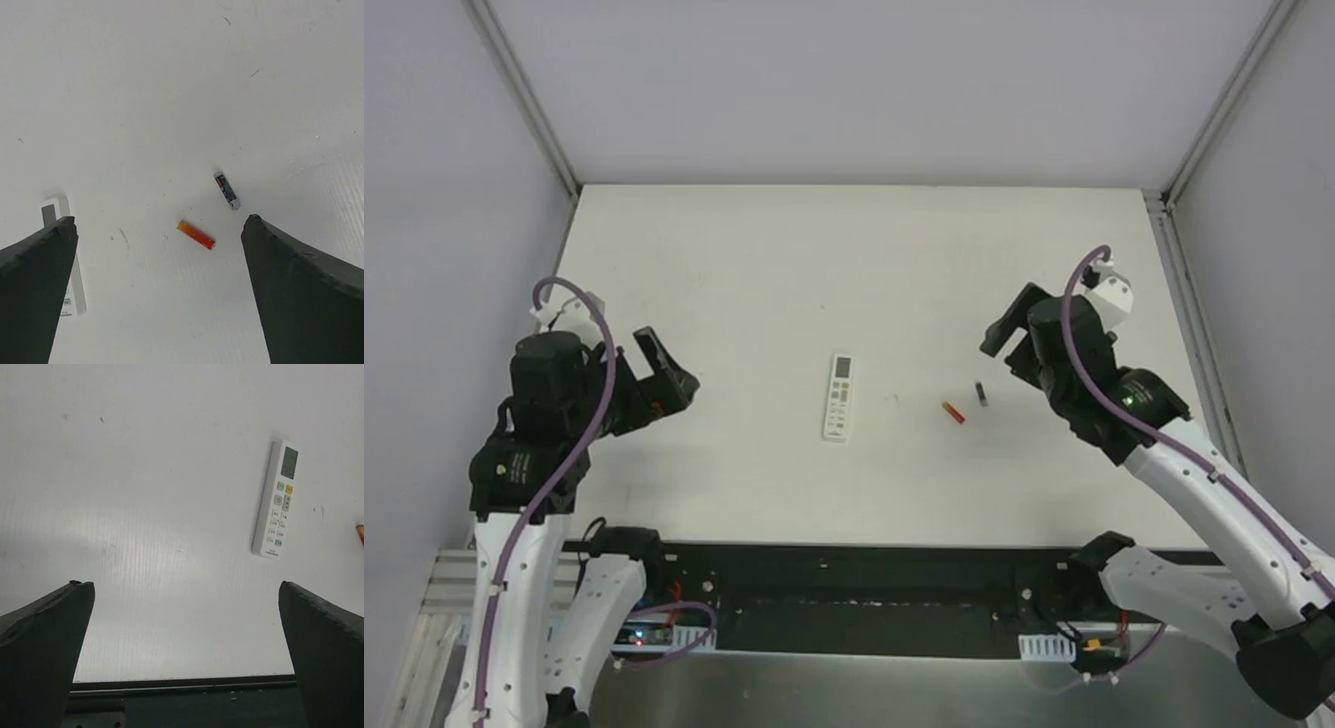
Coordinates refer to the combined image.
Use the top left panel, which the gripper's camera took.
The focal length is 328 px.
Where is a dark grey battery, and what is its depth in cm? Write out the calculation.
Location: (227, 190)
Edges: (217, 172), (238, 209)
Size in pixels = √((238 - 217)² + (209 - 172)²) = 43 px
Physical size ≈ 4.5 cm
Distance = focal length · physical size / size in pixels = 328 · 4.5 / 43 = 34.3 cm
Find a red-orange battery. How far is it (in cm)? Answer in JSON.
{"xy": [196, 235], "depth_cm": 34.6}
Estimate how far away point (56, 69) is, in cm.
45.3
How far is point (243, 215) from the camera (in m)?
0.334
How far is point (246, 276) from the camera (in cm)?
32.9
